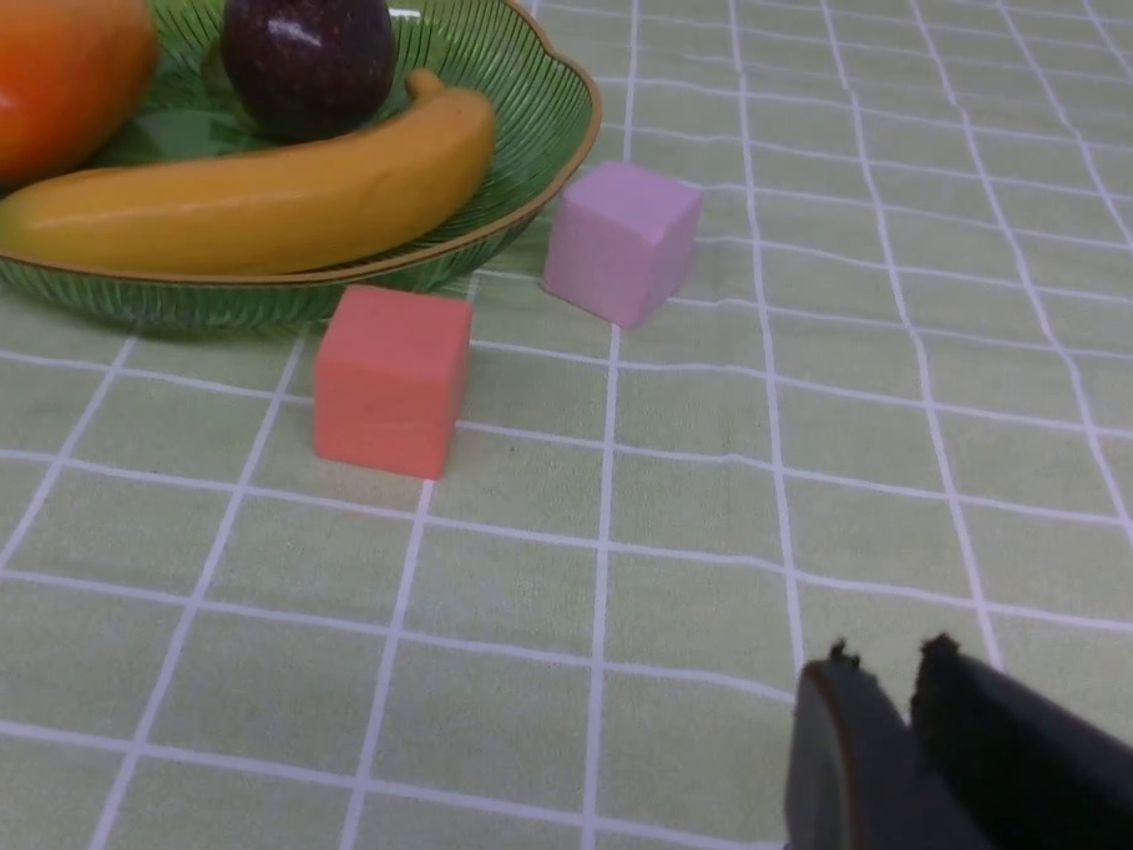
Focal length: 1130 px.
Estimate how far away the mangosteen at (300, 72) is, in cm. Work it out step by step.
Real span ≈ 5.9 cm
Edge pixels: (222, 72), (394, 72)
Span in pixels = 394 - 222 = 172 px
Depth = focal length · real span / span in pixels = 1130 · 5.9 / 172 = 38.8 cm
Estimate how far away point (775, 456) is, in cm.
31.7
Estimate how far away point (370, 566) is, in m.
0.276
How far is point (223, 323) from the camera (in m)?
0.324
